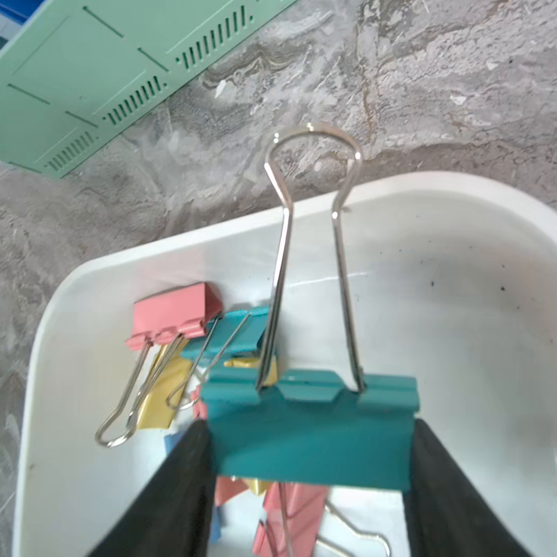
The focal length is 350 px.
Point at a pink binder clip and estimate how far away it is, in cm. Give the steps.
Position in the image: (294, 502)
Opposite edges: (267, 515), (319, 527)
Size in the image = √((319 - 267)² + (527 - 515)²) = 53 px
True size ≈ 2.4 cm
Depth = focal length · true size / size in the image = 350 · 2.4 / 53 = 15.8 cm
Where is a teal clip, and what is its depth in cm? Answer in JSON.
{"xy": [304, 430], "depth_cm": 8.5}
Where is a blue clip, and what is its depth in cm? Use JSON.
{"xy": [227, 329], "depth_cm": 19.0}
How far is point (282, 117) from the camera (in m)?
0.216
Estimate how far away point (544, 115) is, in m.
0.151
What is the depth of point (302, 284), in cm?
18.8
